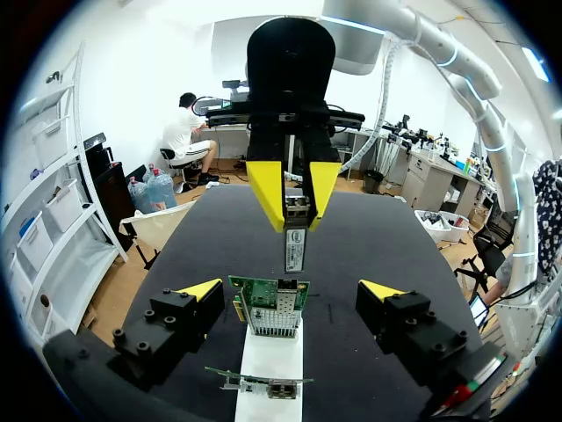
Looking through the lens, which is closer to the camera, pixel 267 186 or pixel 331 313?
pixel 267 186

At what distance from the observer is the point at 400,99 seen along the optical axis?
2.071m

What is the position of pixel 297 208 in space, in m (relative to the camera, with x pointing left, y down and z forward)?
(-0.005, -0.004, 0.123)

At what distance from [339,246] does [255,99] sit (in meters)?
0.331

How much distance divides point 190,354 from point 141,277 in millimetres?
1320

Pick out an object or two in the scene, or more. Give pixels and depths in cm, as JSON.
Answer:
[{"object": "slim optical module", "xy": [294, 240], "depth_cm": 13.0}]

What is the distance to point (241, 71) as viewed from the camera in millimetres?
2118

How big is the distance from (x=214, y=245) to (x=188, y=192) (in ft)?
6.891

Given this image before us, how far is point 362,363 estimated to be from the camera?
18.5 centimetres

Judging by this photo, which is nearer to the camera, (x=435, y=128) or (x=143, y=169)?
(x=143, y=169)

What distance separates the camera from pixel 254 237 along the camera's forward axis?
39.3 centimetres

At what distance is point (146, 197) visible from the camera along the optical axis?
140.8 centimetres

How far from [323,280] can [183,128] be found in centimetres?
211.9

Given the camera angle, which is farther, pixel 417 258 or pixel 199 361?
pixel 417 258

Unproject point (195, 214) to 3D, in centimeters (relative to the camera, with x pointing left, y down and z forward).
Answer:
(25.0, -0.3, 44.7)

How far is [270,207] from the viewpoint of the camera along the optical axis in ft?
0.389

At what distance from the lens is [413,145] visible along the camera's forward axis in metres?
1.590

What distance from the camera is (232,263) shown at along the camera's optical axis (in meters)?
0.332
